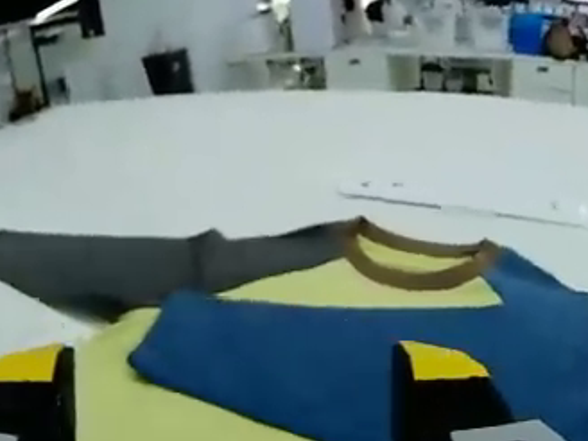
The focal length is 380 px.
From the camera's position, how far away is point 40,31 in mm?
5263

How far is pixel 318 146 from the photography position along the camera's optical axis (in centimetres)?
59.8

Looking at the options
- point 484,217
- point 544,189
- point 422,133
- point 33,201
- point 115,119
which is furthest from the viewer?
point 115,119

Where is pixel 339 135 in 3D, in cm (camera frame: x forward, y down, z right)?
(64.4, -14.5, 8.1)

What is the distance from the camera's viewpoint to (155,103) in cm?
118.3

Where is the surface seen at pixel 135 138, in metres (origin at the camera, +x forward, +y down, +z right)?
(0.769, -0.178, -0.346)

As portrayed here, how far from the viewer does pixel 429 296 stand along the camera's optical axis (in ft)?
0.884

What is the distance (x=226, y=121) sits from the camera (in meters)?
0.815

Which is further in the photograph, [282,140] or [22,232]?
[282,140]

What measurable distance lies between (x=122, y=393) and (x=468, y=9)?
241.6 centimetres

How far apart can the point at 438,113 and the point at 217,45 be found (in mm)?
2491

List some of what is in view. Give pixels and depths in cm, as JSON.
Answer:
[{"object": "flat white strip", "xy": [465, 201], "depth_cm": 39.3}, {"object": "grey sleeve", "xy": [97, 264], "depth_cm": 33.9}]

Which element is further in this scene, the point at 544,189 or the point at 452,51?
the point at 452,51

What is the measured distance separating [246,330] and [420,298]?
0.420 ft

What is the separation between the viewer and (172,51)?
2.445 meters

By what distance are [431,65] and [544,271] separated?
14.966ft

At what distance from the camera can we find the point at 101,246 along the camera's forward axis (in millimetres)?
370

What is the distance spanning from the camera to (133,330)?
0.256 metres
